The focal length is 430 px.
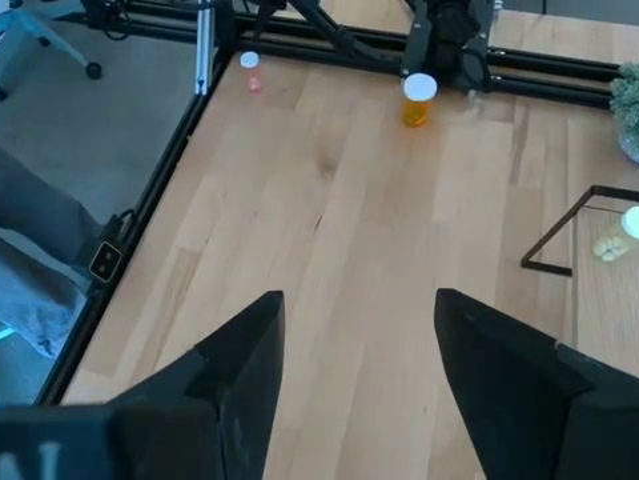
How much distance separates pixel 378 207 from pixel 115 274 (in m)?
0.365

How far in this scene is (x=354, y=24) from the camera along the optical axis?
29.27 inches

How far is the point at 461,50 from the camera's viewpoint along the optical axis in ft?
2.054

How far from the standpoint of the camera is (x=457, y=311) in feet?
0.296

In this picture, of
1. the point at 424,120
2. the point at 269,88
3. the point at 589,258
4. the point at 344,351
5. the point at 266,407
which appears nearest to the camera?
the point at 266,407

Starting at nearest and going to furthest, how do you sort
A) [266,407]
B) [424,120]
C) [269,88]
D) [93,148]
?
1. [266,407]
2. [424,120]
3. [269,88]
4. [93,148]

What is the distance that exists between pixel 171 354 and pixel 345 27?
1.934 feet

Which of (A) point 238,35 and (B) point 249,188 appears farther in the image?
(A) point 238,35

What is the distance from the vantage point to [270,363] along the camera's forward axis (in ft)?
0.265

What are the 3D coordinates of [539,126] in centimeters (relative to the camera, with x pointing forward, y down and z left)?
(63.1, -17.1, -33.1)

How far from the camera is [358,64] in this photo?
2.286 feet

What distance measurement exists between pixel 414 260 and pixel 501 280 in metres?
0.110

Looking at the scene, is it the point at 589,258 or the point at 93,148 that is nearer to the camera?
the point at 589,258

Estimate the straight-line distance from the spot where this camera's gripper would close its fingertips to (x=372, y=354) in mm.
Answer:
414

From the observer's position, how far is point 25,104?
1.849 metres

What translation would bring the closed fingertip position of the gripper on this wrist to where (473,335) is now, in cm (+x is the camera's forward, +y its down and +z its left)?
(-2.6, 0.1, -1.9)

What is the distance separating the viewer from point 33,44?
2.027 metres

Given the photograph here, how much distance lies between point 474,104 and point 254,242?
0.400m

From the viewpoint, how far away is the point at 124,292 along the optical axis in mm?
560

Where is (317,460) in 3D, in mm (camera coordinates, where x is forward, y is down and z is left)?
(457, 237, 2)

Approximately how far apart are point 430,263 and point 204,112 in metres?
0.428

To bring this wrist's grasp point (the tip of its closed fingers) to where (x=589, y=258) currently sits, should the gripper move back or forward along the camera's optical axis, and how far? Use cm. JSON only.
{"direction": "forward", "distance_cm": 27.7}

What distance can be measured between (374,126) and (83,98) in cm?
169.1

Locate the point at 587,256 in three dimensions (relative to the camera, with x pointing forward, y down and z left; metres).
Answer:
(0.387, 0.015, -0.247)

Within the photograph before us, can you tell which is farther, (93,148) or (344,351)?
(93,148)

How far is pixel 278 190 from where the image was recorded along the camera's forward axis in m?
0.613

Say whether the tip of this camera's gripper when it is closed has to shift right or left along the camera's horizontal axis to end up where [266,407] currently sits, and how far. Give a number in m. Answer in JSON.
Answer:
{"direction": "left", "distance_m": 0.021}
